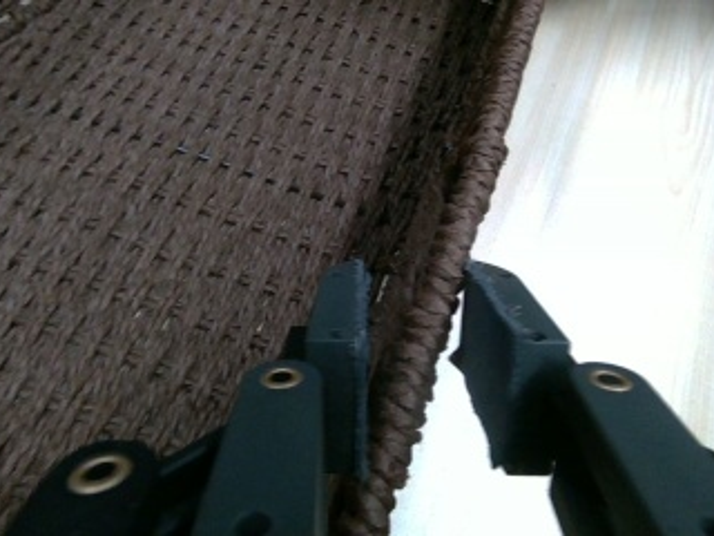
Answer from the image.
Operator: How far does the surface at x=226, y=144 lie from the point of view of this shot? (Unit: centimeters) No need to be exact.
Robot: 24 centimeters
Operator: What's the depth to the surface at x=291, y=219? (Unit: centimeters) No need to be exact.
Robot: 22 centimeters
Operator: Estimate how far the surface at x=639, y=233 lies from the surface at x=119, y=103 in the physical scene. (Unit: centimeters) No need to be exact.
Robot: 28 centimeters
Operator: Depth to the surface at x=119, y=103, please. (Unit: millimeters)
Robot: 250 millimeters
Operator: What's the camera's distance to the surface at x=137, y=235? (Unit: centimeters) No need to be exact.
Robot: 22 centimeters
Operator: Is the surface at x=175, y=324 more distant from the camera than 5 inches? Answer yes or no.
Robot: yes
